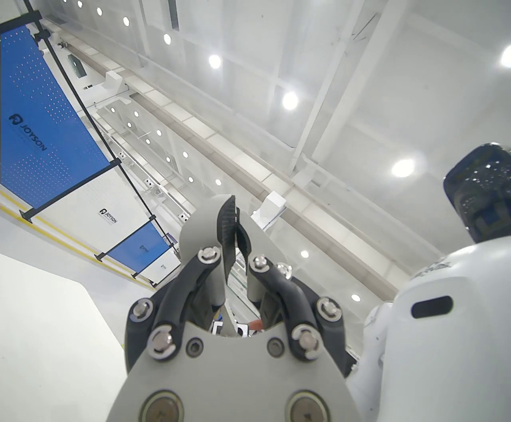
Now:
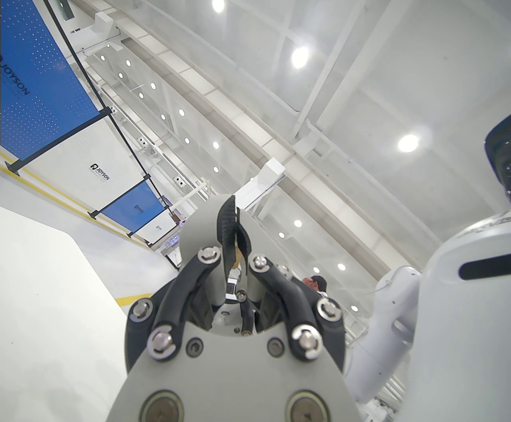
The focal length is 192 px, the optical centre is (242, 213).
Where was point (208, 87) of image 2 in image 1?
[209, 131]
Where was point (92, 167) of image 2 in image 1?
[101, 212]
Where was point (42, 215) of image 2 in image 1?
[51, 261]
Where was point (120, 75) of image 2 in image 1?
[129, 124]
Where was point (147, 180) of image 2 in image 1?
[153, 220]
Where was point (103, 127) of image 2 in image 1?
[112, 173]
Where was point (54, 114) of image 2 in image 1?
[67, 165]
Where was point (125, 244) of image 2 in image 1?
[131, 286]
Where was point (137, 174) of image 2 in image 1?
[143, 215]
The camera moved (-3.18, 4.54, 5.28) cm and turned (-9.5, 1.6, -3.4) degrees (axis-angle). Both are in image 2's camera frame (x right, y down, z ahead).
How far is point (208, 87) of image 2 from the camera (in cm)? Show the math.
In image 1: (209, 131)
Lens distortion: small
Corrected for the turn = (209, 131) rotated by (9.5, -1.6, 3.4) degrees = (207, 87)
Parallax in x = 207 - 208 = -1 px, too small to triangulate
Depth by eye ~ 500.0 cm
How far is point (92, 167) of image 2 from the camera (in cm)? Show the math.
In image 1: (101, 212)
Lens distortion: too large to triangulate
Depth by eye ~ 243.1 cm
